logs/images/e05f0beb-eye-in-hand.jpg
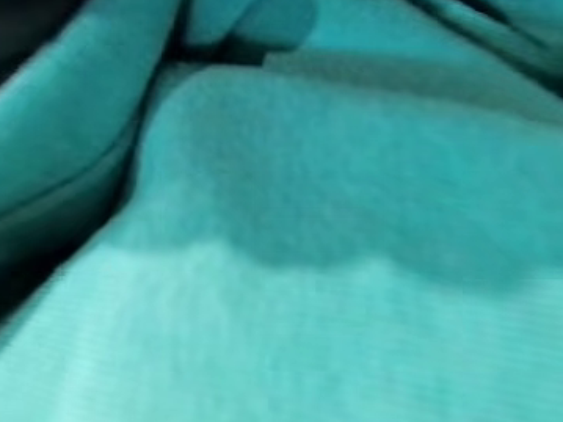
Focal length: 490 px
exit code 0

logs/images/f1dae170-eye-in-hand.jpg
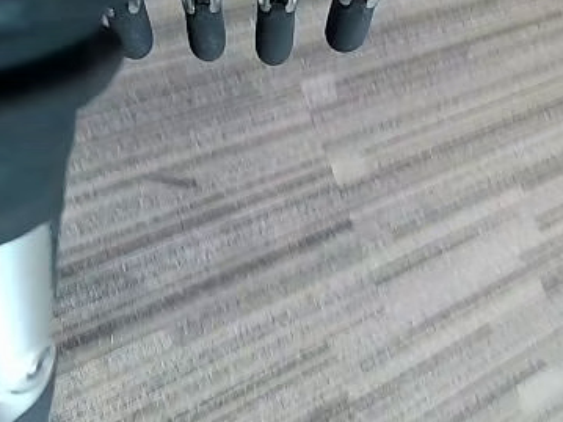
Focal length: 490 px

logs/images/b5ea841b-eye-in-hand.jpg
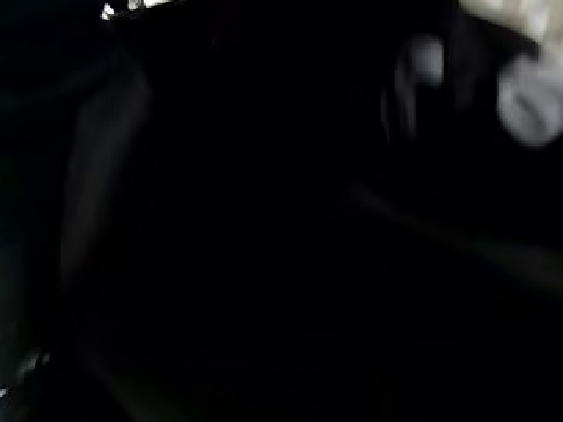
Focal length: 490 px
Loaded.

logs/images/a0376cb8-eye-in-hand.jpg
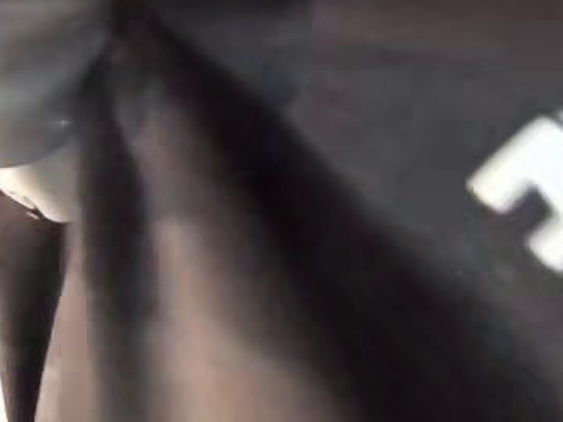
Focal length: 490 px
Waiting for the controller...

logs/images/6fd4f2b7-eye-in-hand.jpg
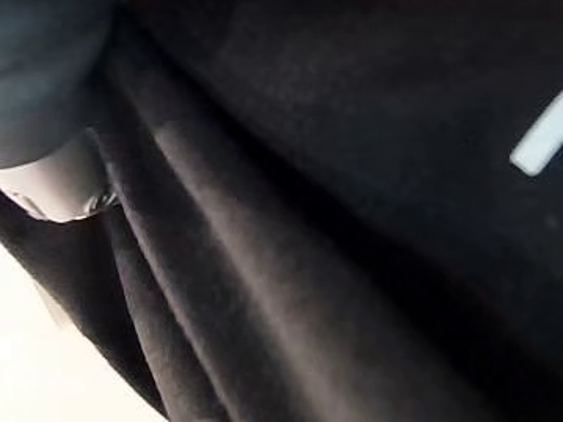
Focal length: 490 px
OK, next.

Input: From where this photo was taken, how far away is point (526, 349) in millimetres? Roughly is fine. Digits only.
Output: 67
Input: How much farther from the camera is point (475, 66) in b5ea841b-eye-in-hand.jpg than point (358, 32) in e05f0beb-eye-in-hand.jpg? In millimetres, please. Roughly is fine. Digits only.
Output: 66
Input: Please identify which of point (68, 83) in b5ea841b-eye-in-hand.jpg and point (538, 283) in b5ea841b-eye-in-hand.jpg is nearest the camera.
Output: point (68, 83) in b5ea841b-eye-in-hand.jpg
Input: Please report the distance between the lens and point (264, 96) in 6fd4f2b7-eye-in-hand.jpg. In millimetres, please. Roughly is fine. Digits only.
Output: 75
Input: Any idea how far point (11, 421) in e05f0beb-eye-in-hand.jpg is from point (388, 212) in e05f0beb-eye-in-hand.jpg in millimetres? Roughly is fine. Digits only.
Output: 63
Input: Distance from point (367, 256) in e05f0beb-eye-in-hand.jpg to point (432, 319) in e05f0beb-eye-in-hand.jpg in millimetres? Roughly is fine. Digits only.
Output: 12
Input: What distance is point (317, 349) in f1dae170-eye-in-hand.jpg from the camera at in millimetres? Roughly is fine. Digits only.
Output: 541
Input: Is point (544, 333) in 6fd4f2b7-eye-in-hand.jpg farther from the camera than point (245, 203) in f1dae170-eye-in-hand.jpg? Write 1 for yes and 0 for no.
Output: 0
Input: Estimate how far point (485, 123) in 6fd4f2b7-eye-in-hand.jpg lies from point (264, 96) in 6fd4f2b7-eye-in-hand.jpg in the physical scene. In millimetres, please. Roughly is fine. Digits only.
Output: 33
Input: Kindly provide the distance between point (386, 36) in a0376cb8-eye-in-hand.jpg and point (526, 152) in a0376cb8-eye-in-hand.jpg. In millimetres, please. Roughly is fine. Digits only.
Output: 28
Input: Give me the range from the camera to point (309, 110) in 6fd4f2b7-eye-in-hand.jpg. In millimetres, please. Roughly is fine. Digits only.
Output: 74
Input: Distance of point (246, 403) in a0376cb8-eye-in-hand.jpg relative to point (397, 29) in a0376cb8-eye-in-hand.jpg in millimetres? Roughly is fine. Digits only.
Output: 62
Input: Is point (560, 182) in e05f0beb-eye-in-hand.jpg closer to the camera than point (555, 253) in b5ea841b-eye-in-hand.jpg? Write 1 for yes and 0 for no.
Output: 1
